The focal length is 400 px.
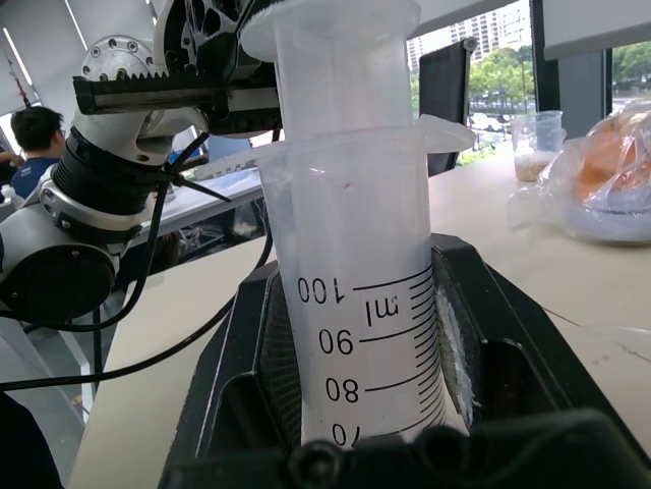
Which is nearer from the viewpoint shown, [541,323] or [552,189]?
[541,323]

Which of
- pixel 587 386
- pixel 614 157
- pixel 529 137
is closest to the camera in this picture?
pixel 587 386

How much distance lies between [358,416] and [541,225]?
41.8 centimetres

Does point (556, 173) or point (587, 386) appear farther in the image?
point (556, 173)

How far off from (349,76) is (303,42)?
1.1cm

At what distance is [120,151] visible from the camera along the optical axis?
0.763 ft

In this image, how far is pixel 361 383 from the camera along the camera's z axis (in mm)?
78

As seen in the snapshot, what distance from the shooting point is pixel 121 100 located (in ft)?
0.386

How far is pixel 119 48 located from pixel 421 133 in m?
0.209

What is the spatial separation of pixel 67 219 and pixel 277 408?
24.3 centimetres

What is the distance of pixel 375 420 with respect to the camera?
0.260ft

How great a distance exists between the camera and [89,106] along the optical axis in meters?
0.115

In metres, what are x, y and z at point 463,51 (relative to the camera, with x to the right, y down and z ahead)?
(0.326, -0.437, 0.909)

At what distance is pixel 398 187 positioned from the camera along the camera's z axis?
7.4 cm

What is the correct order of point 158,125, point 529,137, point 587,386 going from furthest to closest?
point 529,137
point 158,125
point 587,386

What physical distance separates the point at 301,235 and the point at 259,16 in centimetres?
4.2

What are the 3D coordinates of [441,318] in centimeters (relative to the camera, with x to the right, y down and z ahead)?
(2.4, 1.5, 7.9)

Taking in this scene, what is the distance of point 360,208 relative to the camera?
72 millimetres

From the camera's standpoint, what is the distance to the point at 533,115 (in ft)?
1.865

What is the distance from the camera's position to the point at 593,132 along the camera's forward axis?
0.455 metres

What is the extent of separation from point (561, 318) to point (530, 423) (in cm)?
26.7

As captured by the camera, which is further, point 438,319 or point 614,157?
point 614,157

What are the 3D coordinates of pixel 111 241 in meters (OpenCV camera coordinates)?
(-0.140, -0.001, 0.268)
